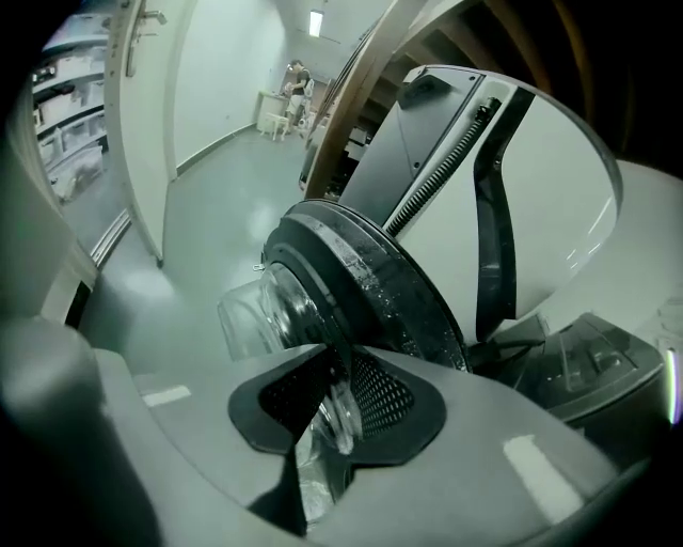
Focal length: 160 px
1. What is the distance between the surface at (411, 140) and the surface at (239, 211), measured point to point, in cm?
112.8
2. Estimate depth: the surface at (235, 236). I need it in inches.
33.9
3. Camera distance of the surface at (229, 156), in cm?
140.3
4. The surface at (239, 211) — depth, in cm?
99.8
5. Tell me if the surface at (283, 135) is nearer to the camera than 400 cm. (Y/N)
Y
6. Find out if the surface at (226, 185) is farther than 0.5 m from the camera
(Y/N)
Y
